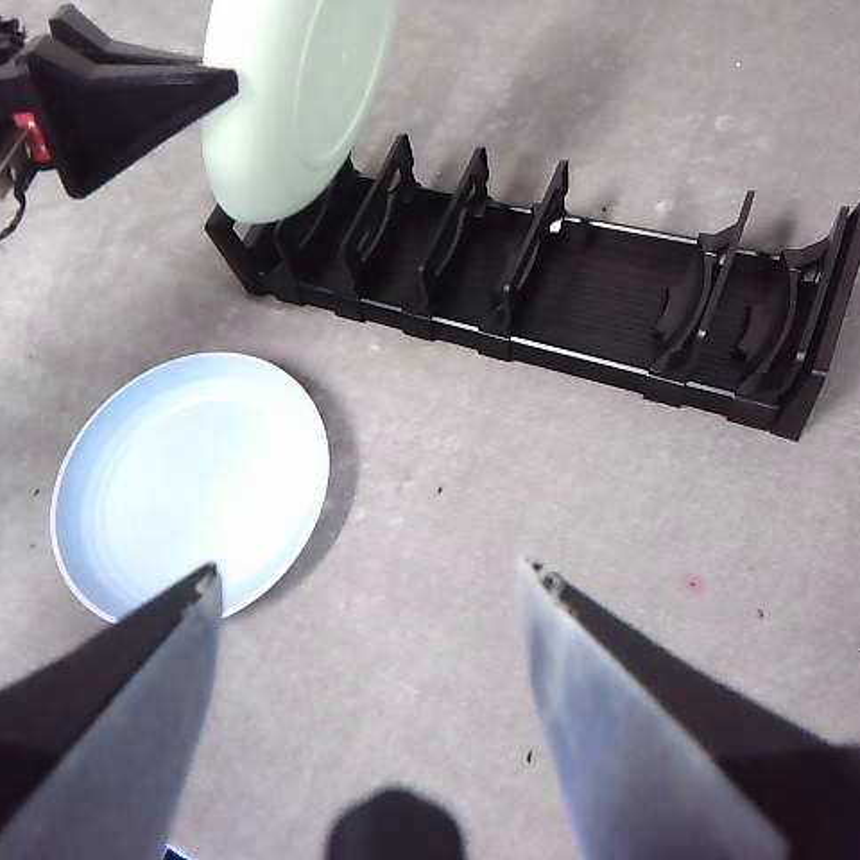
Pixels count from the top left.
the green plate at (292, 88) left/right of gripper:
left
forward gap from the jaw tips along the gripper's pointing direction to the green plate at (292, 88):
299 mm
